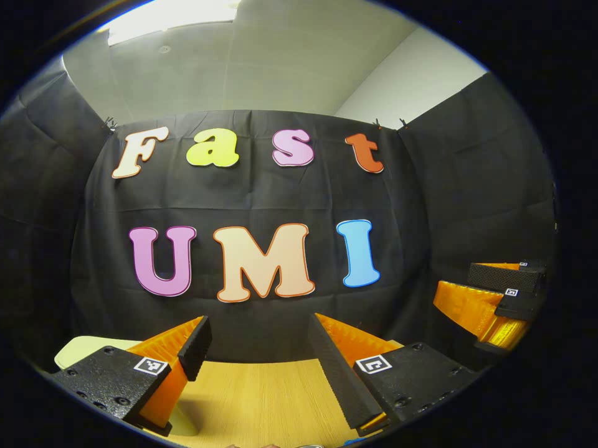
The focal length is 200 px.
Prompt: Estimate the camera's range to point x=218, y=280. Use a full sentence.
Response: Point x=218, y=280 appears at a camera distance of 0.606 meters.

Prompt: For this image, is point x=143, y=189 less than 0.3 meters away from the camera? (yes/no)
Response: No.

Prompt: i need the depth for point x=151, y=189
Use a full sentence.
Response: Point x=151, y=189 sits 0.606 meters from the camera.

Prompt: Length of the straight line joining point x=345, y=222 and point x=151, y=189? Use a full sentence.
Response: From point x=345, y=222 to point x=151, y=189 it is 0.761 meters.

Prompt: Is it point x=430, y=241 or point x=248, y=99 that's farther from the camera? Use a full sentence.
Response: Comparing point x=430, y=241 with point x=248, y=99, the object at greater depth is point x=248, y=99.

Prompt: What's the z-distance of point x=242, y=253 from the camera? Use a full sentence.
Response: Measured from the camera, point x=242, y=253 is 0.637 meters away.

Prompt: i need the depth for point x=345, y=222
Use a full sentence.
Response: From the lens, point x=345, y=222 is about 0.726 meters away.

